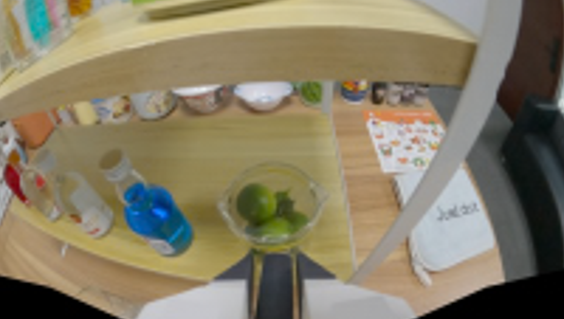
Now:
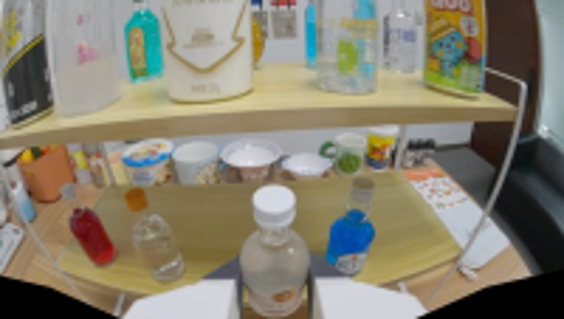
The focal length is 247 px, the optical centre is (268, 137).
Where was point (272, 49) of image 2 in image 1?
out of view
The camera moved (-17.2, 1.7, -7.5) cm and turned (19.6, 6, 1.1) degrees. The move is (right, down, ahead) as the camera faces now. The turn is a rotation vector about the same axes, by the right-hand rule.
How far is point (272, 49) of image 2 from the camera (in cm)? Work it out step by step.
Same point in image 1: out of view, so can't triangulate
Estimated depth ≈ 183.9 cm
